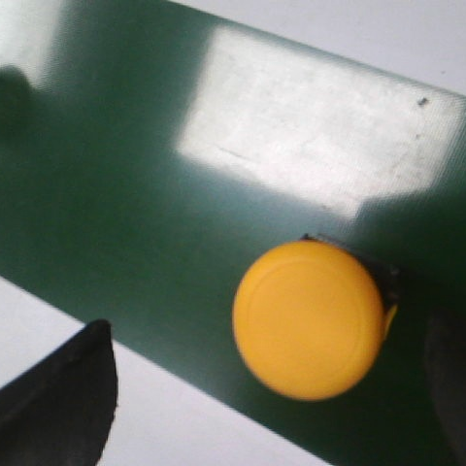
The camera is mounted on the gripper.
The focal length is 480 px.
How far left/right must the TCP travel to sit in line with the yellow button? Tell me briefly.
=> Estimate: 0.8 cm right.
